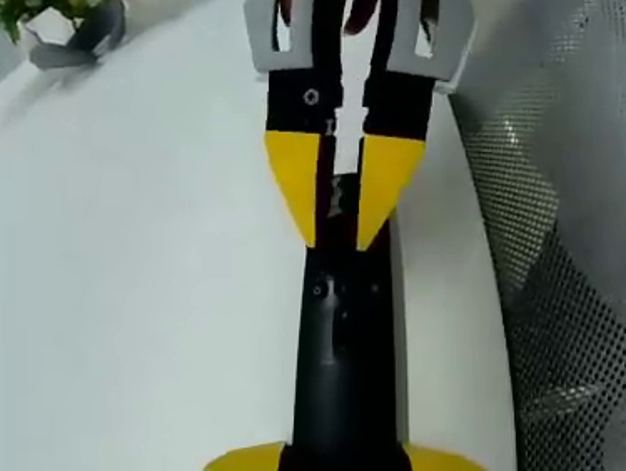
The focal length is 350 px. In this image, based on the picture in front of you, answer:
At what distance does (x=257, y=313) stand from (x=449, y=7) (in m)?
0.152

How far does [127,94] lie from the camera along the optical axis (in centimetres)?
31.9

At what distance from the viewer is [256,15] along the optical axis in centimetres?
11.3

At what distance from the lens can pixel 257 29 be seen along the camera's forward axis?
115 mm

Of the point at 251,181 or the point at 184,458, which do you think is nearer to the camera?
the point at 184,458

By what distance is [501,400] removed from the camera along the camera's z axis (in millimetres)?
124

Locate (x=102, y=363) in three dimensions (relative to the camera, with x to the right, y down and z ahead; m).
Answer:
(-0.114, 0.064, 0.155)

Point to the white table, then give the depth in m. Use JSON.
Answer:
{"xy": [82, 341], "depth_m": 0.164}

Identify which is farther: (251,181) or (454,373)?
(251,181)

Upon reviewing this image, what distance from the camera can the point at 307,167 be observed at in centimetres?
13.2

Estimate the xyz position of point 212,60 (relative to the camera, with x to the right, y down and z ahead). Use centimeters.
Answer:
(-10.8, -18.3, 32.9)

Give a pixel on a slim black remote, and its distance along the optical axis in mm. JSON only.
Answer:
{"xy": [341, 374], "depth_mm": 131}

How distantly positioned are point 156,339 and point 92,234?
0.333 ft

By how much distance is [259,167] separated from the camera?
0.721 ft

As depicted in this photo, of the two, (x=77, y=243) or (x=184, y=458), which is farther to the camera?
(x=77, y=243)

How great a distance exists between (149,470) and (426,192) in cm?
20.4

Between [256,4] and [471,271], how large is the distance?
0.505 ft

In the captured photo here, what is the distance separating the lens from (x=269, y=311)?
0.163 m

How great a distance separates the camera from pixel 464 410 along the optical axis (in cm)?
12.4
